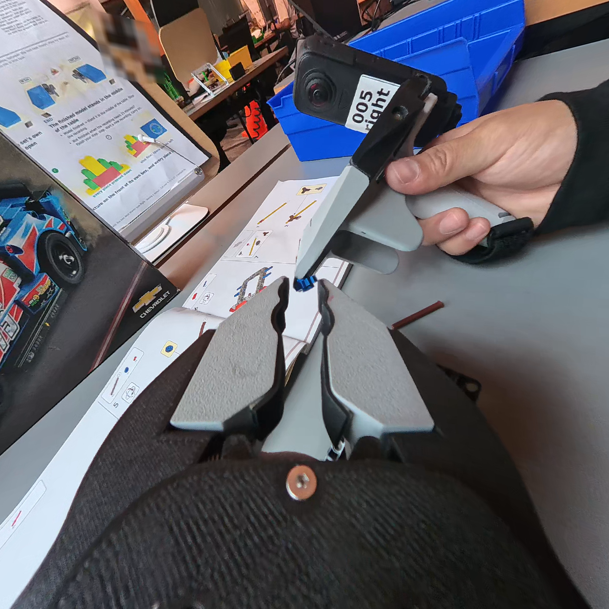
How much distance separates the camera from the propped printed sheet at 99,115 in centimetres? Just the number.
36.7
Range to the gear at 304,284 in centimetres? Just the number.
14.1
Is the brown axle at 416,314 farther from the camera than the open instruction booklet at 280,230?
No.
